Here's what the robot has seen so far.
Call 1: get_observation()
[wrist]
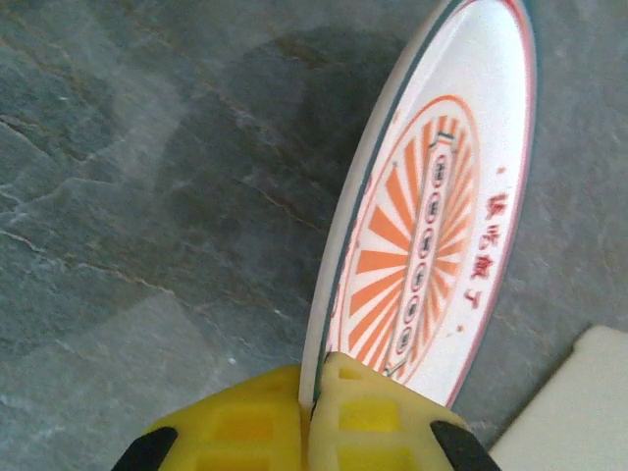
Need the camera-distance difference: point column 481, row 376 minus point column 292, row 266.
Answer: 0.097 metres
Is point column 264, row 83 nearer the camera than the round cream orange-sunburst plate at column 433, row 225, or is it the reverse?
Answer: point column 264, row 83
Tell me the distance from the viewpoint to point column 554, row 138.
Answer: 0.213 metres
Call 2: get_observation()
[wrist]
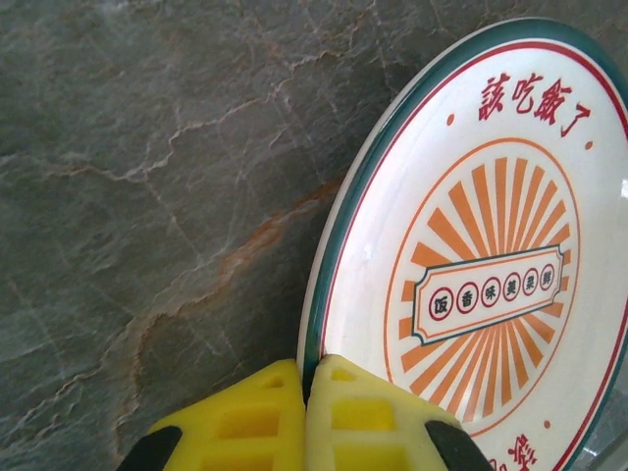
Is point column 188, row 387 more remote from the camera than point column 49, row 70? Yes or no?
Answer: yes
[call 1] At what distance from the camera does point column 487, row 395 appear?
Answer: 0.248 metres
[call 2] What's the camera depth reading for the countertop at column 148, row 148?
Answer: 0.082 metres
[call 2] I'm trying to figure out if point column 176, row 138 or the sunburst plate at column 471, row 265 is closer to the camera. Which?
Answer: point column 176, row 138
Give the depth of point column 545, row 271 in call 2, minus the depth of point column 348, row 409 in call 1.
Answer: 0.087 metres
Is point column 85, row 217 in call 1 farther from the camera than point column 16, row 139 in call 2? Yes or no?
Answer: yes
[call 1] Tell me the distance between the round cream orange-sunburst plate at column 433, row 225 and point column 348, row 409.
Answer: 0.098 metres
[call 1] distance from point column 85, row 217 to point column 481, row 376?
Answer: 0.233 metres
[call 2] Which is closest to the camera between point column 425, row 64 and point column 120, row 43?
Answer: point column 120, row 43
